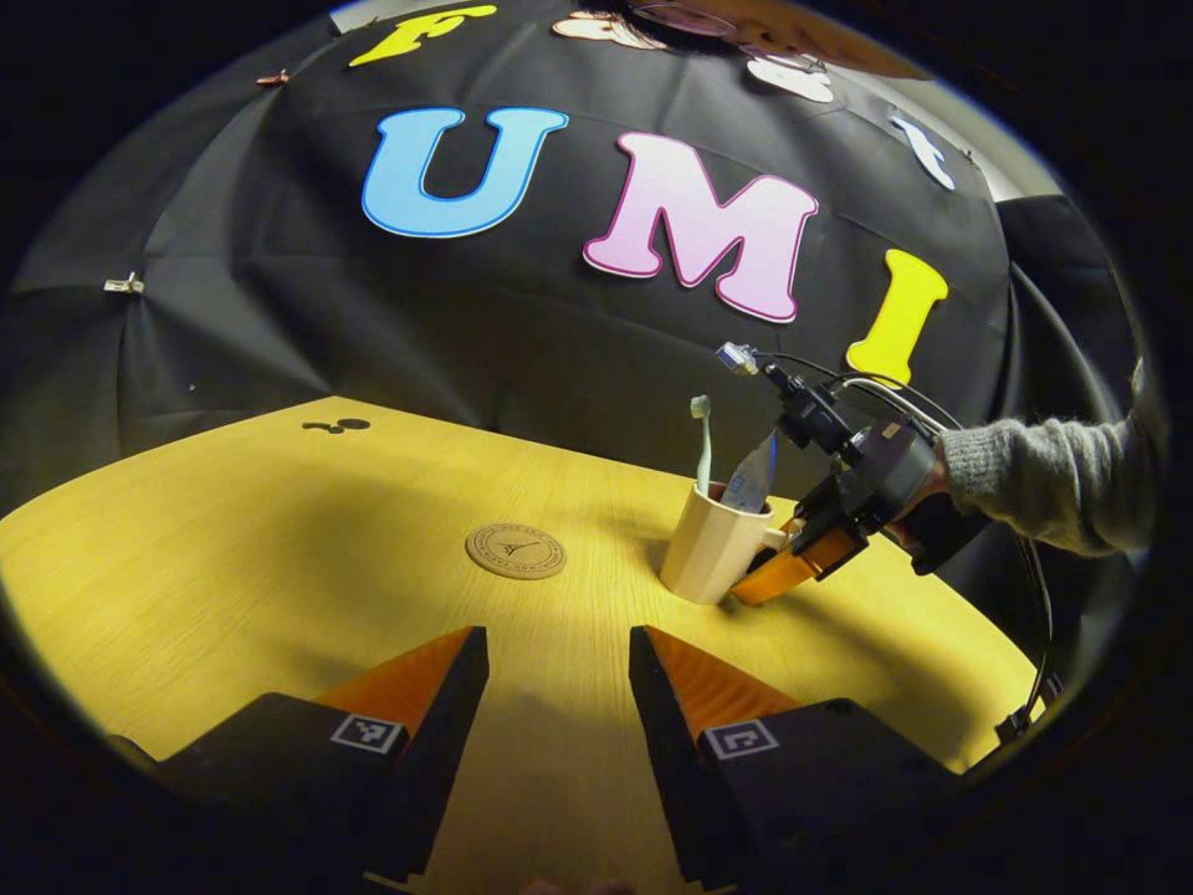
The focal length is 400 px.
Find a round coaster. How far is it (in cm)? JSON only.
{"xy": [515, 551], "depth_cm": 34.9}
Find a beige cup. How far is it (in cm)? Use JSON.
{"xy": [720, 536], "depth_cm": 29.6}
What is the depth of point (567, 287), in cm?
55.7
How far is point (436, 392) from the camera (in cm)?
67.5
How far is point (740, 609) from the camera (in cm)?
32.2
